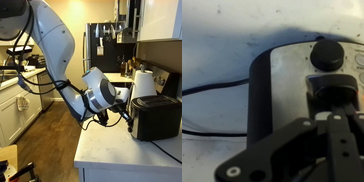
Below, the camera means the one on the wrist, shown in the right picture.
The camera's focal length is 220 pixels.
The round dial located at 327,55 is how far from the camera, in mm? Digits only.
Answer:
176
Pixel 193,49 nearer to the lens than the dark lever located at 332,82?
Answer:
no
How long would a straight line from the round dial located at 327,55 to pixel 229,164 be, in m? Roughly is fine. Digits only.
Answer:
0.12
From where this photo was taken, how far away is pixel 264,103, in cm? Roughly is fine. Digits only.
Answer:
19
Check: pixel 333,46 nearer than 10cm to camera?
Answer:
no
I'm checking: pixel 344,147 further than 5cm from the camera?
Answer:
yes
